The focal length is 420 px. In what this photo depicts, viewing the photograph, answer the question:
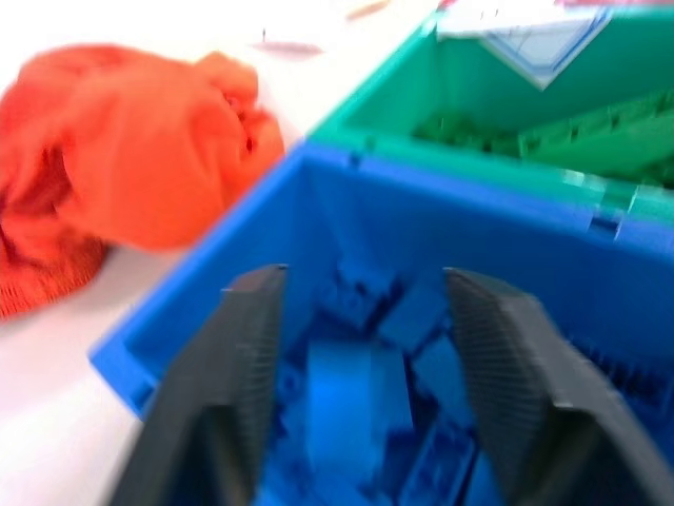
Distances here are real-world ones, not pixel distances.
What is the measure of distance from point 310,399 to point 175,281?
0.073 m

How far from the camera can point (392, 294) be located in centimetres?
20.6

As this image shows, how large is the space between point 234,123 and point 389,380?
17.3cm

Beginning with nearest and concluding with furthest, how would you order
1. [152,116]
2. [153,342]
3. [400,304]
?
[153,342]
[400,304]
[152,116]

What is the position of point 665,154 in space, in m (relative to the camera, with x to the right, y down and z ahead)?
(0.154, -0.047, 0.191)

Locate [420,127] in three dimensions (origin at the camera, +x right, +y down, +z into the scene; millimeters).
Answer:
(53, -80, 259)

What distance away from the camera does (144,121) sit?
236 millimetres

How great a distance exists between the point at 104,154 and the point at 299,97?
191 mm

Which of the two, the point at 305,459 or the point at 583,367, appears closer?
the point at 583,367

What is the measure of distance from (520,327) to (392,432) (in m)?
0.111

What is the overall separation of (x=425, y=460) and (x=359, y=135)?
138 millimetres

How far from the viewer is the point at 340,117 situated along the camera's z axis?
0.202 meters

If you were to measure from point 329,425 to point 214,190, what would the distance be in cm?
14.8

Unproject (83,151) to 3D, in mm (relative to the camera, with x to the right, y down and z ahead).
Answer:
(-142, -58, 233)

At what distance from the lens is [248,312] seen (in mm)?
73

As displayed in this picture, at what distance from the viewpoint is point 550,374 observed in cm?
6.0

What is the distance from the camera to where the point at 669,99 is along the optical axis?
0.186m

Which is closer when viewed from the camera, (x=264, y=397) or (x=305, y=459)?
(x=264, y=397)

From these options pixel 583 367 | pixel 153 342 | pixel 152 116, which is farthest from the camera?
pixel 152 116

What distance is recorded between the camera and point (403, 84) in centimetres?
23.5

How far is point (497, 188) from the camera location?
5.52 inches

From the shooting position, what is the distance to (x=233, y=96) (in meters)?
0.327

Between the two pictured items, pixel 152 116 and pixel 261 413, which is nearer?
pixel 261 413
